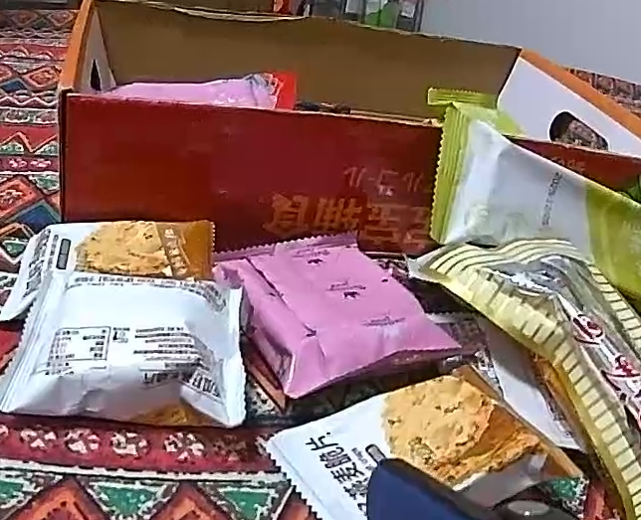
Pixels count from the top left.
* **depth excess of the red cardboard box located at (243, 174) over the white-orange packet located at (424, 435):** 83 mm
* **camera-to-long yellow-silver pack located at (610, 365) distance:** 230 mm
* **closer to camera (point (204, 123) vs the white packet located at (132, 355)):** the white packet located at (132, 355)
